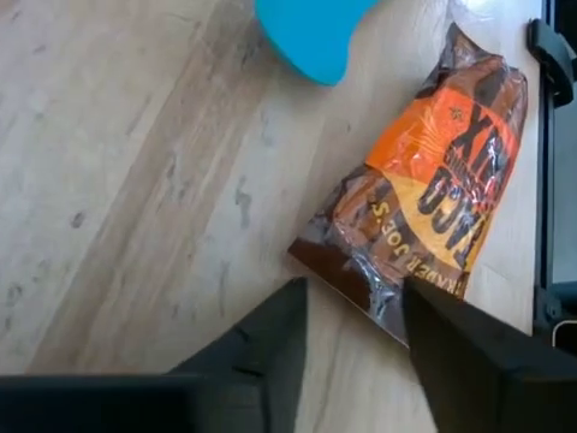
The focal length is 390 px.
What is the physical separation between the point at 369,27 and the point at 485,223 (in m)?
0.090

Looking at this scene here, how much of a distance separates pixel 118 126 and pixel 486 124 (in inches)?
4.76

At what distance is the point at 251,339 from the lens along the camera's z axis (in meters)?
0.069

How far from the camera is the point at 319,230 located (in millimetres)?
110

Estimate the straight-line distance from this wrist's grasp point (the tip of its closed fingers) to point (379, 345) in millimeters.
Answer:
30

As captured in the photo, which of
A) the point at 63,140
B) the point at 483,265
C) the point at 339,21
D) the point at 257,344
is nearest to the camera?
the point at 257,344

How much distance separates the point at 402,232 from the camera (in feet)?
0.371

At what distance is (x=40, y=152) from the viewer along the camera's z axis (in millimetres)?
87

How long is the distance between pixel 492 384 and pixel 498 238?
13.5 cm

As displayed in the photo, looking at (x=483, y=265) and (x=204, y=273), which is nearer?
(x=204, y=273)

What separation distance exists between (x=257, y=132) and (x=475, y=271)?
109 mm

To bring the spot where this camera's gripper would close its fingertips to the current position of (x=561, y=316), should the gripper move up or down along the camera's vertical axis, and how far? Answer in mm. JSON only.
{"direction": "down", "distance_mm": 27}

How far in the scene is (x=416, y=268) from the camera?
114mm

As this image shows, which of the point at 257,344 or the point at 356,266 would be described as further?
the point at 356,266

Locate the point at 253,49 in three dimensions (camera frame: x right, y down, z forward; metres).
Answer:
(-0.011, -0.052, 0.122)

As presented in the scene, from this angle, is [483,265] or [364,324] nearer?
[364,324]

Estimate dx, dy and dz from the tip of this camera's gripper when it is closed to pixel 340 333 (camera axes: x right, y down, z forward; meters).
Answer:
(-0.002, 0.015, 0.009)

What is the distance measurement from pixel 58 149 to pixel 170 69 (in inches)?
1.41

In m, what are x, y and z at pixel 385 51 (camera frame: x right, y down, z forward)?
(0.040, -0.068, 0.157)

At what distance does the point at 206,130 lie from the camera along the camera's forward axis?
0.108m

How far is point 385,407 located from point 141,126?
0.356 feet

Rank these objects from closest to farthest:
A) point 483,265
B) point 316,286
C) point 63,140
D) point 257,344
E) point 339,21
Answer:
1. point 257,344
2. point 63,140
3. point 316,286
4. point 339,21
5. point 483,265

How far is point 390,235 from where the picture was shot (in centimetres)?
11.1

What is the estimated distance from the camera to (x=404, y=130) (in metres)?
0.123

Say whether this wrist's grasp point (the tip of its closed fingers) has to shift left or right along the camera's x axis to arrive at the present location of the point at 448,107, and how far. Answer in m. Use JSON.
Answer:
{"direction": "right", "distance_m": 0.038}

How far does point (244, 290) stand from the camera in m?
0.105

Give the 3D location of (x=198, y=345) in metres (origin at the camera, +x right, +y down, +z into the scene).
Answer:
(-0.022, 0.031, 0.096)
